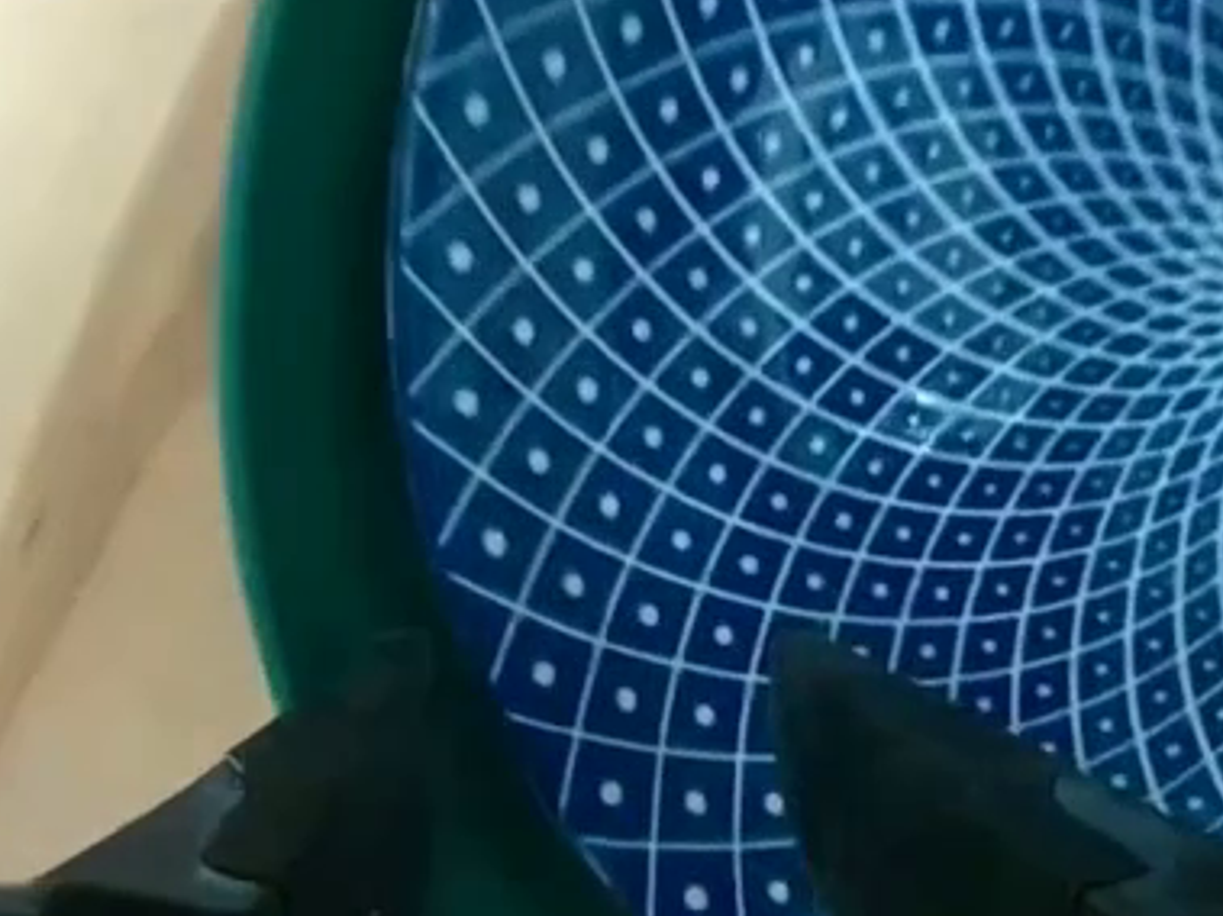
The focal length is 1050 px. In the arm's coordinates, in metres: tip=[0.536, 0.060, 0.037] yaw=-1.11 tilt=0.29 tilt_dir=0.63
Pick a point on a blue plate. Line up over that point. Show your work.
Blue plate: pixel (1021, 385)
Spot straight below the gripper: (603, 632)
Error right in the picture: about 0.052 m
Error up in the picture: about 0.030 m
Picture right, in the arm's axes = (cos(yaw), sin(yaw)) = (cos(-1.11), sin(-1.11)) = (0.445, -0.896)
Picture up, in the arm's axes = (-sin(yaw), cos(yaw)) = (0.896, 0.445)
Move = error right * picture right + error up * picture up = 0.052 * (0.445, -0.896) + 0.030 * (0.896, 0.445) = (0.050, -0.033) m
Goal = tip + move = (0.536, 0.060) + (0.050, -0.033) = (0.586, 0.027) m
Length of the move = sqrt(0.050^2 + (-0.033)^2) = 0.060 m
Lined up already (within 0.02 m)? 0.060 >= 0.02, so no
